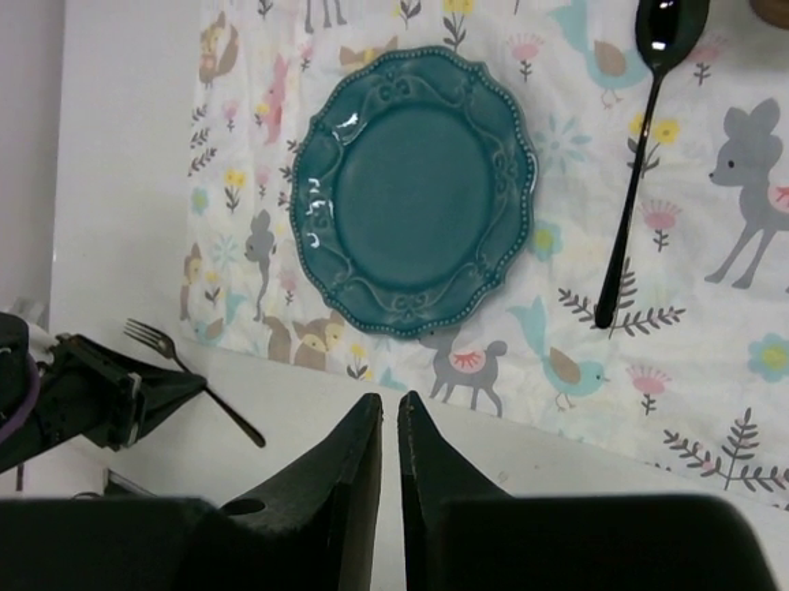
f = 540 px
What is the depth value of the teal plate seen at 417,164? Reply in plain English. The teal plate seen at 417,164 sits 396 millimetres from the camera.
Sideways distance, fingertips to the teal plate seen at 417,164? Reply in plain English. The horizontal offset in the image from the tool tip to the teal plate seen at 417,164 is 12 millimetres to the right.
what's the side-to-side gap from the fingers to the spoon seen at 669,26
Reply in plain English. Measured sideways from the fingers, the position of the spoon seen at 669,26 is 153 millimetres to the right.
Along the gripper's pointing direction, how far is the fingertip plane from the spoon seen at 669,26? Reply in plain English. The gripper's remaining advance to be level with the spoon seen at 669,26 is 243 millimetres.
